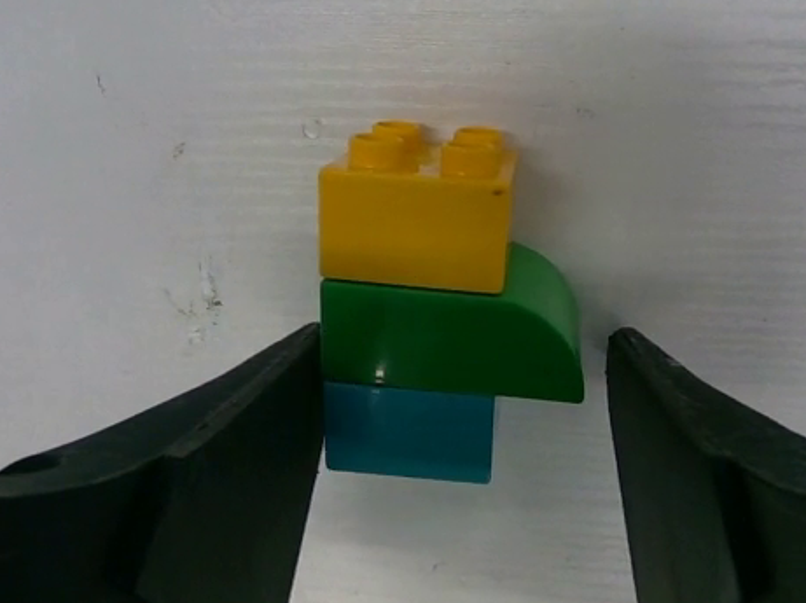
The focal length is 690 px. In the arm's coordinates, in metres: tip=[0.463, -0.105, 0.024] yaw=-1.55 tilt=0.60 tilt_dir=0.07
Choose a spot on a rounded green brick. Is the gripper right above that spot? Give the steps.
Rounded green brick: at (453, 336)
Going straight down, the gripper lands at: (465, 340)
Error right in the image: about 0.000 m
Error up in the image: about 0.013 m
Image right, in the arm's axes = (cos(yaw), sin(yaw)) = (cos(-1.55), sin(-1.55)) = (0.021, -1.000)
Image up, in the arm's axes = (-sin(yaw), cos(yaw)) = (1.000, 0.021)
Move = error right * image right + error up * image up = 0.000 * (0.021, -1.000) + 0.013 * (1.000, 0.021) = (0.013, 0.000) m
Target = tip + move = (0.463, -0.105) + (0.013, 0.000) = (0.476, -0.105) m
Length of the move = sqrt(0.013^2 + 0.000^2) = 0.013 m
Lined up (within 0.02 m)? 0.013 < 0.02, so yes
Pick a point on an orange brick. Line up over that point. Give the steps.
Orange brick: at (420, 208)
Going straight down, the gripper lands at: (465, 340)
Error right in the image: about -0.005 m
Error up in the image: about 0.035 m
Image right, in the arm's axes = (cos(yaw), sin(yaw)) = (cos(-1.55), sin(-1.55)) = (0.021, -1.000)
Image up, in the arm's axes = (-sin(yaw), cos(yaw)) = (1.000, 0.021)
Move = error right * image right + error up * image up = -0.005 * (0.021, -1.000) + 0.035 * (1.000, 0.021) = (0.035, 0.006) m
Target = tip + move = (0.463, -0.105) + (0.035, 0.006) = (0.498, -0.099) m
Length of the move = sqrt(0.035^2 + 0.006^2) = 0.036 m
Already lined up (within 0.02 m)? 0.036 >= 0.02, so no
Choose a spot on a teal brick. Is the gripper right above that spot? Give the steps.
Teal brick: at (408, 432)
Going straight down, the gripper lands at: (465, 340)
Error right in the image: about -0.009 m
Error up in the image: about -0.007 m
Image right, in the arm's axes = (cos(yaw), sin(yaw)) = (cos(-1.55), sin(-1.55)) = (0.021, -1.000)
Image up, in the arm's axes = (-sin(yaw), cos(yaw)) = (1.000, 0.021)
Move = error right * image right + error up * image up = -0.009 * (0.021, -1.000) + (-0.007) * (1.000, 0.021) = (-0.007, 0.009) m
Target = tip + move = (0.463, -0.105) + (-0.007, 0.009) = (0.456, -0.096) m
Length of the move = sqrt((-0.007)^2 + 0.009^2) = 0.011 m
Lined up (within 0.02 m)? 0.011 < 0.02, so yes
